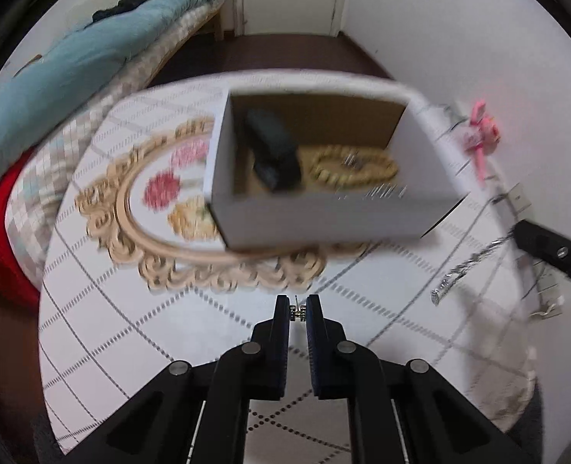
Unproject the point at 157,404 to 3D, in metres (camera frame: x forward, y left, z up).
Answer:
(0.048, 0.038, -0.050)

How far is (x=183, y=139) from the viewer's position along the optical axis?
0.244 meters

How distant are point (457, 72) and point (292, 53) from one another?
1135mm

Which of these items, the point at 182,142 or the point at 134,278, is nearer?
the point at 134,278

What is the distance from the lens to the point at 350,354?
69mm

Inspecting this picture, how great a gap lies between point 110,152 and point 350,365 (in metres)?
0.342

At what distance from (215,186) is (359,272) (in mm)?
125

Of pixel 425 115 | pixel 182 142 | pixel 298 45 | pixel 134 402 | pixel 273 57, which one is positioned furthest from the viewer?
pixel 298 45

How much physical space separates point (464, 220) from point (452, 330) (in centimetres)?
12.7

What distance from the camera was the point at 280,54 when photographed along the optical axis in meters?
1.294

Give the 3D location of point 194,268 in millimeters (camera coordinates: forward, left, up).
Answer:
(178, 73, -28)

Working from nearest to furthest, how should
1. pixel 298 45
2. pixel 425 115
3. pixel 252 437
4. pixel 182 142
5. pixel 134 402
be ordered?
pixel 134 402 < pixel 252 437 < pixel 182 142 < pixel 425 115 < pixel 298 45

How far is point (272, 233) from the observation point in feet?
0.540

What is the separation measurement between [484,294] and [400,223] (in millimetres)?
134

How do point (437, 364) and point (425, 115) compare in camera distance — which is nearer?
point (437, 364)

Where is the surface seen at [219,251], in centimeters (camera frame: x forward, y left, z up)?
(18.5, 5.3, -1.6)

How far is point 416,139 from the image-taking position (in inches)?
7.32

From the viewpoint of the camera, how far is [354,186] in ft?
0.711

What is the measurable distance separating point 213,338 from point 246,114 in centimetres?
18.8

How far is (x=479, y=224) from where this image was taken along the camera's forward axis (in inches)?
8.21

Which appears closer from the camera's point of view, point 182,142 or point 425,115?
point 182,142

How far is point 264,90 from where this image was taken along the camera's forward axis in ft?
0.581

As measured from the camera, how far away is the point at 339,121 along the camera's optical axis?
21.0cm
